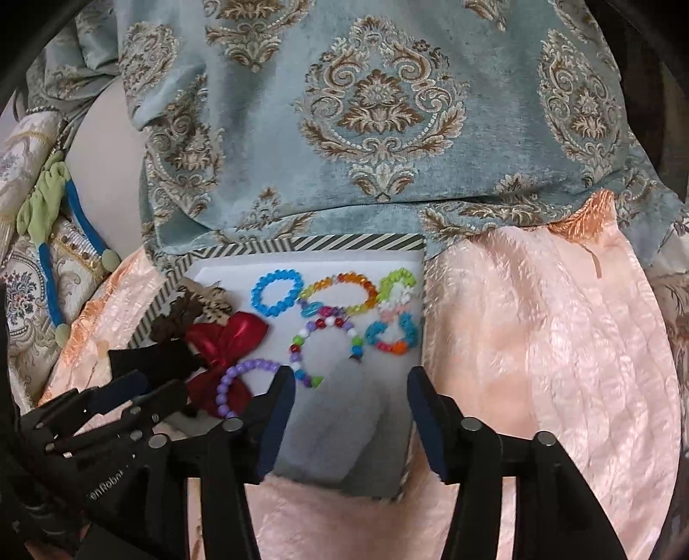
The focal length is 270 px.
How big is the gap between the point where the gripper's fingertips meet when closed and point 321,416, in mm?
37

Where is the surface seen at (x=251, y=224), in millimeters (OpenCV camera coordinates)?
(-144, -123, 367)

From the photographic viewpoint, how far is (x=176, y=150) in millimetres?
317

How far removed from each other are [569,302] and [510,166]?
0.572 ft

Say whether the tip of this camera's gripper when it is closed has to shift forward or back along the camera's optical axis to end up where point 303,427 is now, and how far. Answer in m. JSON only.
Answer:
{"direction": "forward", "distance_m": 0.019}

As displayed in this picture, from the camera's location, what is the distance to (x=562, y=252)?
8.43 inches

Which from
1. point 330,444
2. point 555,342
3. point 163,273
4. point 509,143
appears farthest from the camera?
point 163,273

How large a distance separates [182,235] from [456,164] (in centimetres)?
44.9

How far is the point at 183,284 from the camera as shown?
11.57 inches

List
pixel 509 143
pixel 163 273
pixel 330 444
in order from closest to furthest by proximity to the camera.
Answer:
pixel 330 444
pixel 509 143
pixel 163 273

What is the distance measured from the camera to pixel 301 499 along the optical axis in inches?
5.89

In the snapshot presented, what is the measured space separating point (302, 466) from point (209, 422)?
0.375ft

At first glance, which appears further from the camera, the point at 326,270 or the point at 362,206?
the point at 362,206

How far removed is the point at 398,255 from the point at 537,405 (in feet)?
0.639

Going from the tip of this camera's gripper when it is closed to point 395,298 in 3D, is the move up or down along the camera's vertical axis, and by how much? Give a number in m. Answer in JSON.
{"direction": "up", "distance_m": 0.043}

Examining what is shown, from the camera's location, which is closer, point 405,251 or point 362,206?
point 405,251

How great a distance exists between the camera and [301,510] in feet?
0.470

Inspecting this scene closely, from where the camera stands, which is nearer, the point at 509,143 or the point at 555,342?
the point at 555,342

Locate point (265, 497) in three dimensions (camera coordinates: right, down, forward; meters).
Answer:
(-0.061, 0.142, 0.153)

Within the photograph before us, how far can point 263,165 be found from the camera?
0.325 m

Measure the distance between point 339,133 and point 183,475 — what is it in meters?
0.348

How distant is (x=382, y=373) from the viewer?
0.659 ft

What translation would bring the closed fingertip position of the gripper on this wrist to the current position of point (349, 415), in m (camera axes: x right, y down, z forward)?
(0.000, 0.026, 0.015)

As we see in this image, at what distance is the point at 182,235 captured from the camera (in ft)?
1.311

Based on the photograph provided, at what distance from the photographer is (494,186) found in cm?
26.4

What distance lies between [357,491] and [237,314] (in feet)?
0.641

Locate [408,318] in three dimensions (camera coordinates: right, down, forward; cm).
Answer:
(5.2, 1.1, 22.4)
